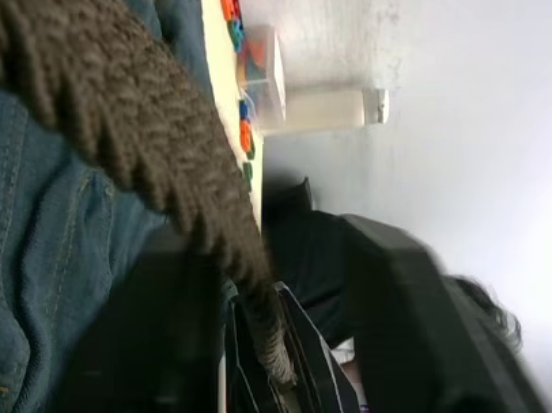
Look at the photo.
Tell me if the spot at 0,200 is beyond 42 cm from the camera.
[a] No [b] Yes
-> a
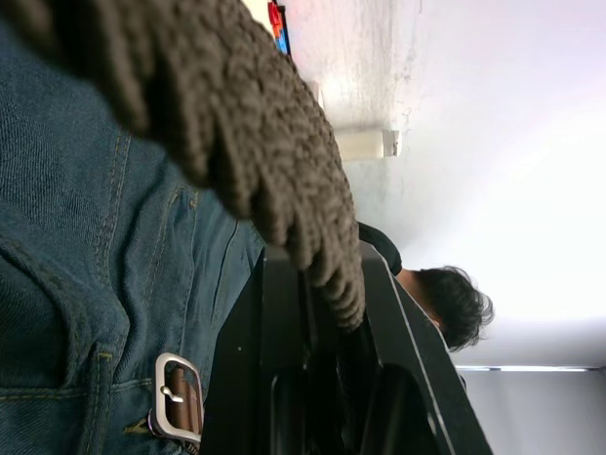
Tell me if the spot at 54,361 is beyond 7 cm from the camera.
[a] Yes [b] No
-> a
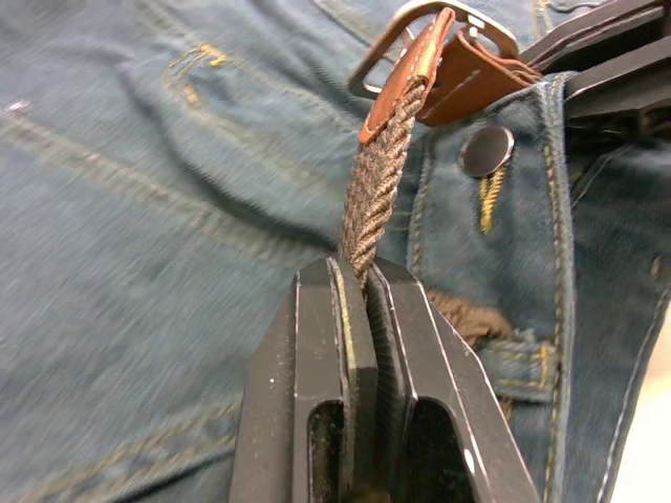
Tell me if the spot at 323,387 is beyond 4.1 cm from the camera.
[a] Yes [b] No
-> a
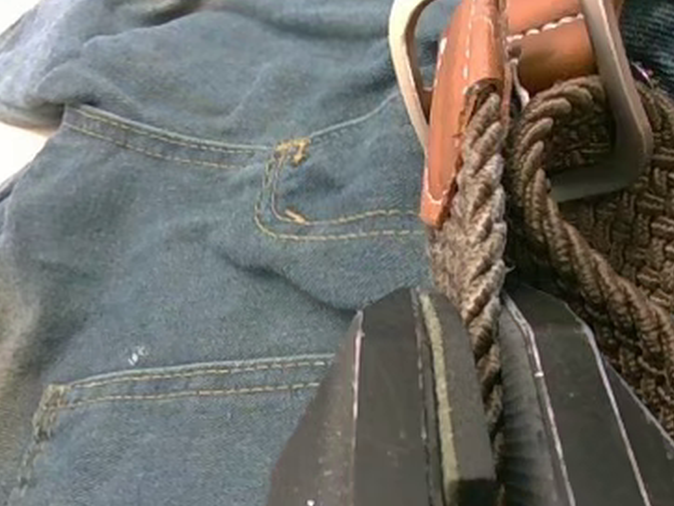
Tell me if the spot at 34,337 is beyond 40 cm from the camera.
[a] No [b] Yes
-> a
